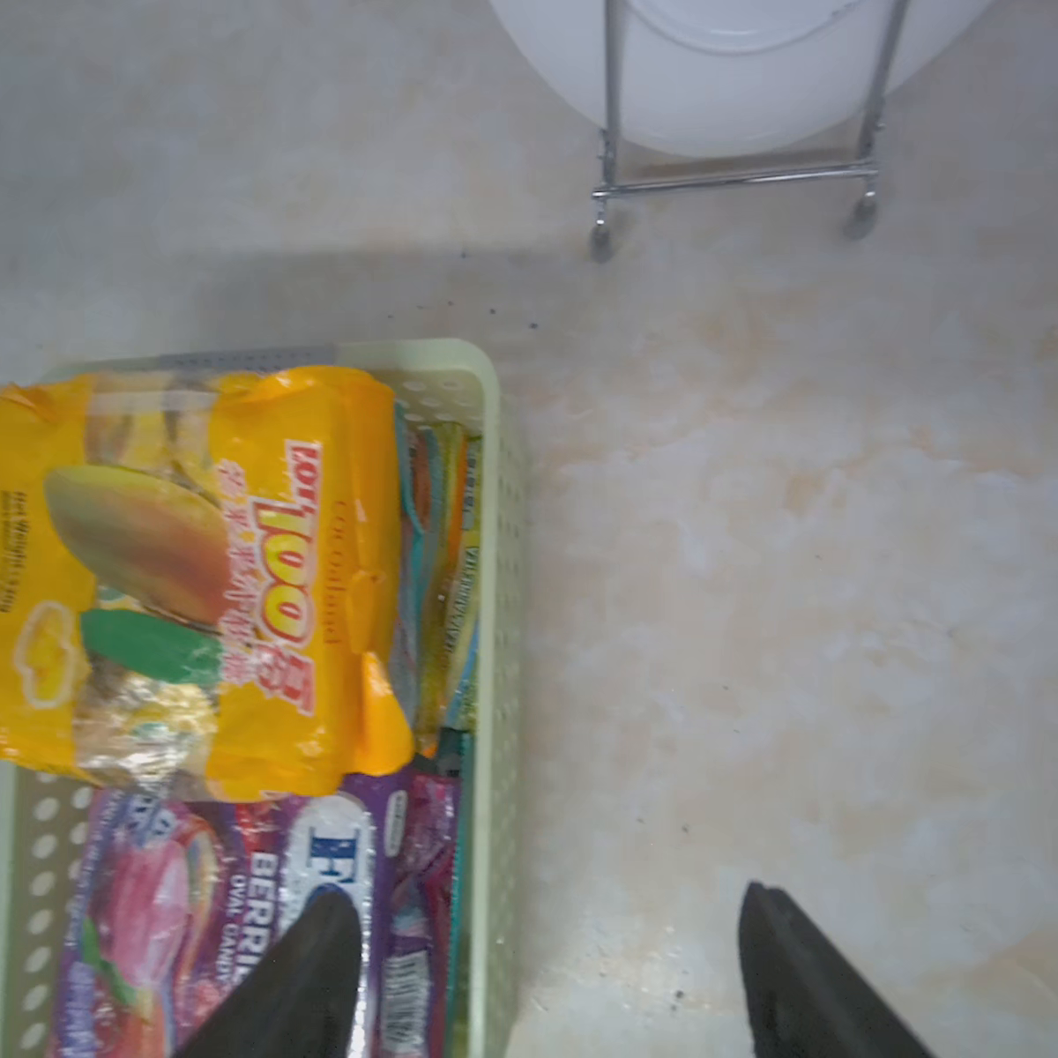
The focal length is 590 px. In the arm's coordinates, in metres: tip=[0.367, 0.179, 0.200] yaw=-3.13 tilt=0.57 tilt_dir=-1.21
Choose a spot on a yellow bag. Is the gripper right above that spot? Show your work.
Yellow bag: pixel (185, 592)
Where the gripper would land: (641, 710)
Error right in the picture ≈ -0.146 m
Error up in the picture ≈ 0.048 m
Picture right, in the arm's axes = (cos(yaw), sin(yaw)) = (cos(-3.13), sin(-3.13)) = (-1.000, -0.012)
Picture up, in the arm's axes = (-sin(yaw), cos(yaw)) = (0.012, -1.000)
Move = error right × picture right + error up × picture up = -0.146 × (-1.000, -0.012) + 0.048 × (0.012, -1.000) = (0.147, -0.046) m
New position = tip + move = (0.367, 0.179) + (0.147, -0.046) = (0.514, 0.133) m
Length of the move = √(0.147² + (-0.046)²) = 0.154 m
Lined up (within 0.02 m)? 0.154 ≥ 0.02, so no
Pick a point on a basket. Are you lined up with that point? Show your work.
Basket: pixel (443, 380)
Where the gripper would land: (641, 710)
Error right in the picture ≈ -0.071 m
Error up in the picture ≈ 0.126 m
Picture right, in the arm's axes = (cos(yaw), sin(yaw)) = (cos(-3.13), sin(-3.13)) = (-1.000, -0.012)
Picture up, in the arm's axes = (-sin(yaw), cos(yaw)) = (0.012, -1.000)
Move = error right × picture right + error up × picture up = -0.071 × (-1.000, -0.012) + 0.126 × (0.012, -1.000) = (0.073, -0.125) m
New position = tip + move = (0.367, 0.179) + (0.073, -0.125) = (0.440, 0.054) m
Length of the move = √(0.073² + (-0.125)²) = 0.145 m
Lined up (within 0.02 m)? 0.145 ≥ 0.02, so no
